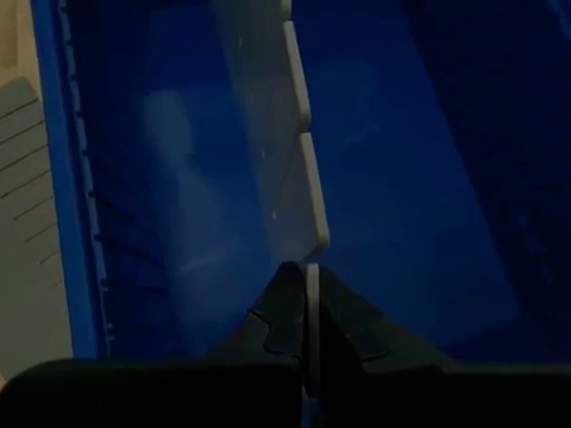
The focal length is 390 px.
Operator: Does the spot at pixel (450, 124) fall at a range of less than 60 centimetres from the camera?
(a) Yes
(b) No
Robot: a
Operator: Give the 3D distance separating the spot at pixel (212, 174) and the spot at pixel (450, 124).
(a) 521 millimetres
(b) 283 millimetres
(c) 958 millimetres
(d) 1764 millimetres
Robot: b
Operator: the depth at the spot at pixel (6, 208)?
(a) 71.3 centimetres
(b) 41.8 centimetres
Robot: b
